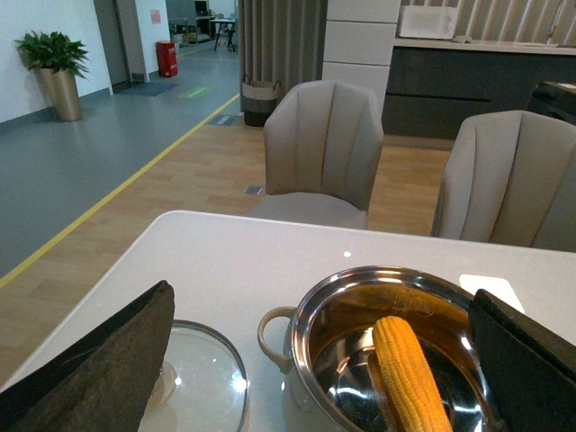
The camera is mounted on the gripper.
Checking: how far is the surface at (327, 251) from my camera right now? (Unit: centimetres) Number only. 73.2
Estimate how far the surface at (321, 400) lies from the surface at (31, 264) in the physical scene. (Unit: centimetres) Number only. 192.4
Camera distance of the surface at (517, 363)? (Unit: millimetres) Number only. 82
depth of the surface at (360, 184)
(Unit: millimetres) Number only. 1434
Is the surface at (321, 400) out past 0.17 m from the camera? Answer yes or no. yes
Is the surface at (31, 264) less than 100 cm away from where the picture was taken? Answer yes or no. no
